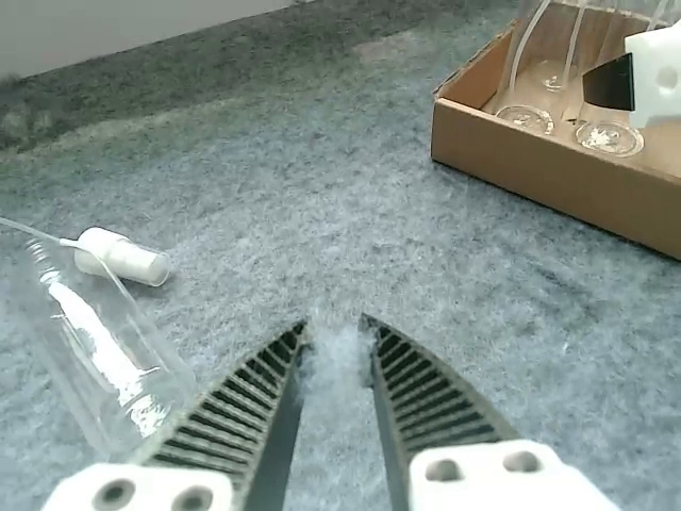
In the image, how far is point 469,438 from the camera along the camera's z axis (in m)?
0.09

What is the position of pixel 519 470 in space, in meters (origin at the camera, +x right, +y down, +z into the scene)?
(0.030, 0.036, 0.080)

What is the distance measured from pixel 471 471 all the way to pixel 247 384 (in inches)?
1.98

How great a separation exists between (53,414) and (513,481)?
0.20 metres

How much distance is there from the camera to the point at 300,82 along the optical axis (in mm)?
353

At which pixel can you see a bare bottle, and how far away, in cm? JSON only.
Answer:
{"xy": [90, 341], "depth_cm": 22.3}

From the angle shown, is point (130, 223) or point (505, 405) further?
point (130, 223)

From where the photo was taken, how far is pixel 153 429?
0.20m

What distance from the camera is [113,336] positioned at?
0.22m

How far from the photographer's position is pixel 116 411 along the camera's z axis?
20.0cm

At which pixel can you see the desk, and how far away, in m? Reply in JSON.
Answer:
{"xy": [320, 160], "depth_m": 0.297}

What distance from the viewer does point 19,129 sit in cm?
31.1

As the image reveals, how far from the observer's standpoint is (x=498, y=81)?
322 mm

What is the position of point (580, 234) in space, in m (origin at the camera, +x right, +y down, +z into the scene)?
(0.123, -0.010, 0.247)

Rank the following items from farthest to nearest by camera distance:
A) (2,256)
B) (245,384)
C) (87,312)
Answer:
1. (2,256)
2. (87,312)
3. (245,384)

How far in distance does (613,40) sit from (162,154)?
30.3cm

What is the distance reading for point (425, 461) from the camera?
0.260 feet

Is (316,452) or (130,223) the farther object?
(130,223)

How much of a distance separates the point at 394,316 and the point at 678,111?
0.14 meters
